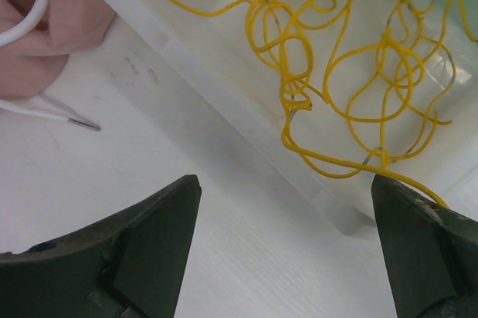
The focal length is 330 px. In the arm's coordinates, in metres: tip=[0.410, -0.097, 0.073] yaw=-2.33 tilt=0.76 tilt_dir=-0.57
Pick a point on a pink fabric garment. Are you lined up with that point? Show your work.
Pink fabric garment: pixel (10, 70)
Where the gripper would land if it went straight down: (285, 179)
Error right in the image ≈ -0.164 m
Error up in the image ≈ 0.052 m
Image right, in the arm's axes = (cos(yaw), sin(yaw)) = (cos(-2.33), sin(-2.33)) = (-0.688, -0.725)
Image up, in the arm's axes = (-sin(yaw), cos(yaw)) = (0.725, -0.688)
Move = error right × image right + error up × image up = -0.164 × (-0.688, -0.725) + 0.052 × (0.725, -0.688) = (0.151, 0.083) m
Target = tip + move = (0.410, -0.097) + (0.151, 0.083) = (0.561, -0.014) m
Distance to move = √(0.151² + 0.083²) = 0.172 m
Lined up (within 0.02 m)? 0.172 ≥ 0.02, so no
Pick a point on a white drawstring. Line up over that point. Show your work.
White drawstring: pixel (8, 37)
Where the gripper would land if it went straight down: (285, 179)
Error right in the image ≈ -0.144 m
Error up in the image ≈ 0.067 m
Image right, in the arm's axes = (cos(yaw), sin(yaw)) = (cos(-2.33), sin(-2.33)) = (-0.688, -0.725)
Image up, in the arm's axes = (-sin(yaw), cos(yaw)) = (0.725, -0.688)
Move = error right × image right + error up × image up = -0.144 × (-0.688, -0.725) + 0.067 × (0.725, -0.688) = (0.148, 0.058) m
Target = tip + move = (0.410, -0.097) + (0.148, 0.058) = (0.558, -0.039) m
Distance to move = √(0.148² + 0.058²) = 0.159 m
Already lined up (within 0.02 m)? 0.159 ≥ 0.02, so no
